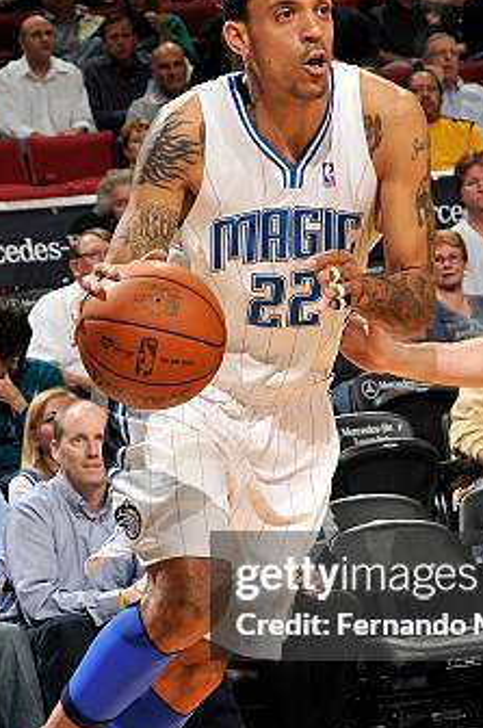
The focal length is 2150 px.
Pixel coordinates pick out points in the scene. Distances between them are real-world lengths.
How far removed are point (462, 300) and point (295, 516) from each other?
176 inches

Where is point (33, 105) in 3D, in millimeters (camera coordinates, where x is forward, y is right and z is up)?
(11543, -1108, 1380)

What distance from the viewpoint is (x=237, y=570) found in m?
4.74

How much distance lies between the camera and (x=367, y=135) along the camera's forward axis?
4871 mm

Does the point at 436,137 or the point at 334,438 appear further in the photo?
the point at 436,137

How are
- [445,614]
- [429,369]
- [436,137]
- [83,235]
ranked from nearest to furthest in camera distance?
[429,369]
[445,614]
[83,235]
[436,137]

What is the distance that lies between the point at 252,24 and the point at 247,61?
0.29 feet

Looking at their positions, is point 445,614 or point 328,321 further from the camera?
point 445,614

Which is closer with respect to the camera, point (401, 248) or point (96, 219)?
point (401, 248)

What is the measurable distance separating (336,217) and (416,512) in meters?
2.99

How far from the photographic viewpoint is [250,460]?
4.75m

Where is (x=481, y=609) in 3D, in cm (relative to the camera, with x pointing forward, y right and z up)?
(741, 83, -85)

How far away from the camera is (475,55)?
42.6 feet

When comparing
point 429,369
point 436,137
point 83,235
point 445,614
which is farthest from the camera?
point 436,137

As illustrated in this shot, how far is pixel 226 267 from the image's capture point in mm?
4794

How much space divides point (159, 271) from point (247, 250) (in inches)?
15.7

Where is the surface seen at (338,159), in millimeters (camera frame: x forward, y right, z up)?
(4830, 219, 459)

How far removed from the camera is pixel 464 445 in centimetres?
817

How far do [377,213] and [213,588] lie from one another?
3.27 feet

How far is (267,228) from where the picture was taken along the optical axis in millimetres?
4787

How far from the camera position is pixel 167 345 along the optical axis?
434 cm

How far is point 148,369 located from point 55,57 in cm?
805

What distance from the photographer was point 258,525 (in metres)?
4.77
